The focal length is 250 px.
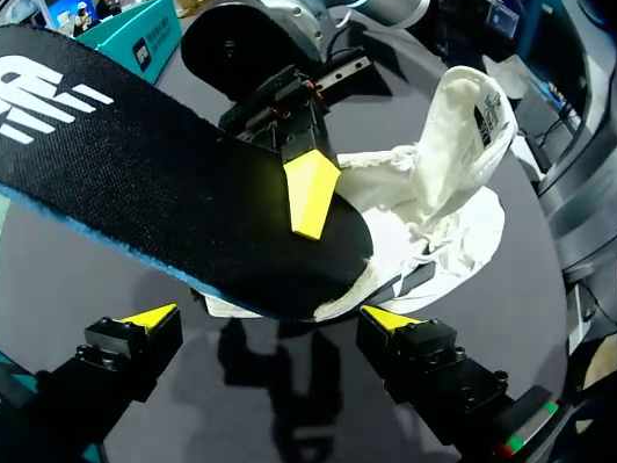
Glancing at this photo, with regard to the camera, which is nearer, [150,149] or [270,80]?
[150,149]

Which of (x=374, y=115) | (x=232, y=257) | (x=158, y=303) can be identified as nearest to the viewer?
(x=232, y=257)

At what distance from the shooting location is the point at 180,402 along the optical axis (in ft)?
0.49

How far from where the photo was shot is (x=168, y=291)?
0.620 feet

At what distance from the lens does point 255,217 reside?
0.10 meters

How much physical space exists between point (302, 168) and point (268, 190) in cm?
2.2

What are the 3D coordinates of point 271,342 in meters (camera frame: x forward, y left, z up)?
(0.180, 0.027, -0.089)

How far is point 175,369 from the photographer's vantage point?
0.16 meters

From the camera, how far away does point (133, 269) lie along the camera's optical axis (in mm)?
193

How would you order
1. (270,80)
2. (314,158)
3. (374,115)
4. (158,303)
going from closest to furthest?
(314,158)
(270,80)
(158,303)
(374,115)

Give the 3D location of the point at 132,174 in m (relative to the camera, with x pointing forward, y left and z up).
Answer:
(0.058, 0.052, 0.017)

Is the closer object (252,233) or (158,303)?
(252,233)

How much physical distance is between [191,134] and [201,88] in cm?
31.9

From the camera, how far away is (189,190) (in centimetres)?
7.5

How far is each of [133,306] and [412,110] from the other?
16.51 inches

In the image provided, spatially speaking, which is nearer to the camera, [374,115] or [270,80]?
[270,80]

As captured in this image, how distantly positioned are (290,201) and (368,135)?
20.6cm

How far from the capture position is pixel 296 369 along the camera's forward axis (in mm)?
172

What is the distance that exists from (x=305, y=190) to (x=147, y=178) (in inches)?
2.74

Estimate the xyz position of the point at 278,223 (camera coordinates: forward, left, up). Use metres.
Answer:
(0.107, 0.013, 0.004)

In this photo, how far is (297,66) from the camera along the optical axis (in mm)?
137

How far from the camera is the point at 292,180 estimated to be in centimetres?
11.7

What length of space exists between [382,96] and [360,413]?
0.38 meters
